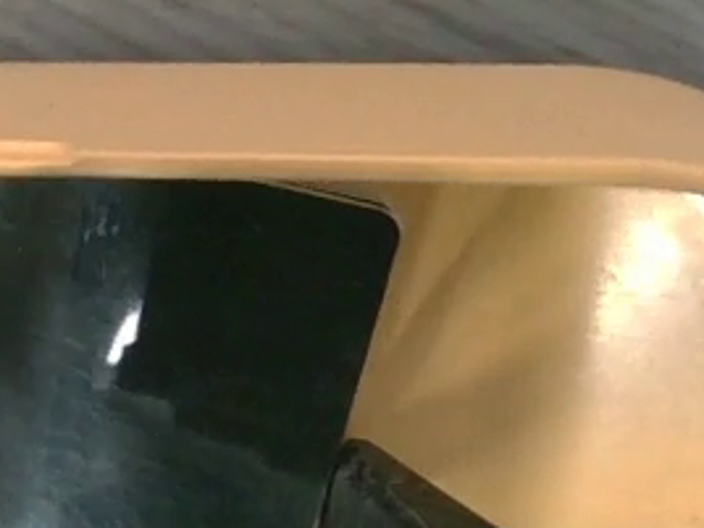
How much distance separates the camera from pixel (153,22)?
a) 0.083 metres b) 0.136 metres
b
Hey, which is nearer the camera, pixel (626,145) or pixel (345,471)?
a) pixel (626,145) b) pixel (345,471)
a
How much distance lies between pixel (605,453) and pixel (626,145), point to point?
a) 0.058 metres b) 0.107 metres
a
